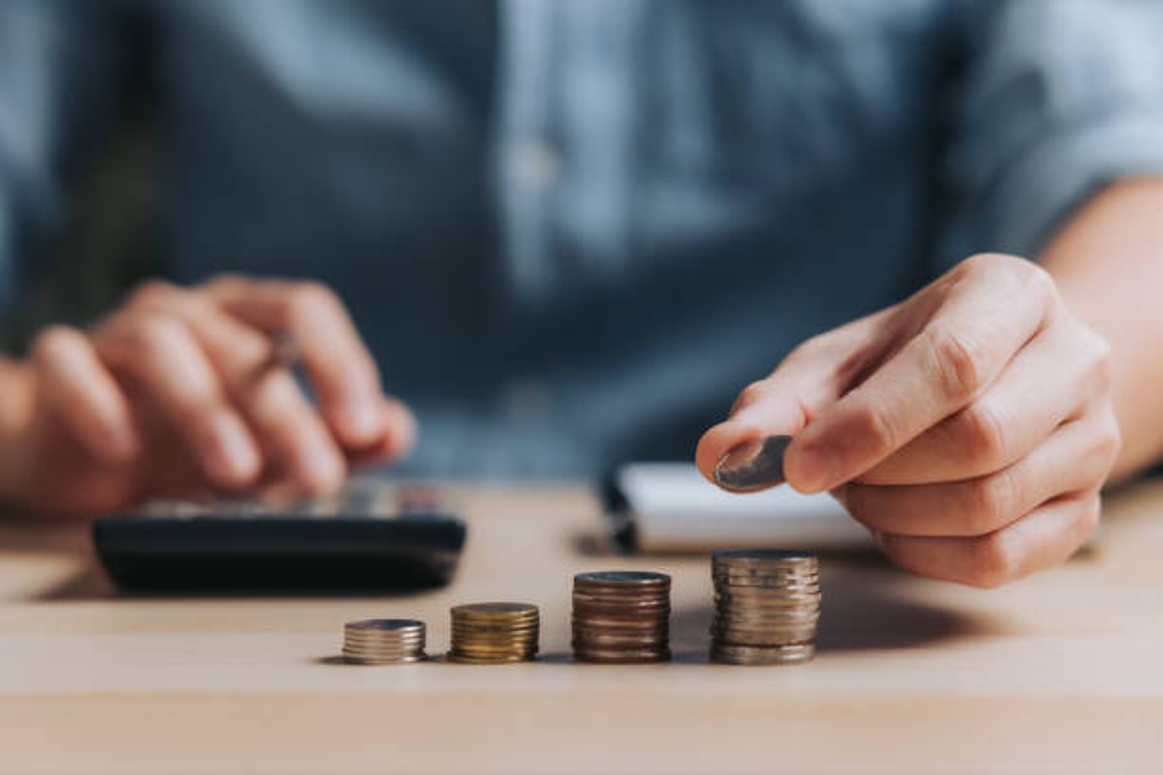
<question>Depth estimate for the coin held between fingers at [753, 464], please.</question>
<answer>43.6 centimeters.</answer>
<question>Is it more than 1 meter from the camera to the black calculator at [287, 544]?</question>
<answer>No.</answer>
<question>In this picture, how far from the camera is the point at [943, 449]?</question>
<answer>45.2 centimeters.</answer>
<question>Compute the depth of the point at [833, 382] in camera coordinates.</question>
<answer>47.1 centimeters.</answer>
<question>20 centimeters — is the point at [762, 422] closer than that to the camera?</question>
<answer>No.</answer>
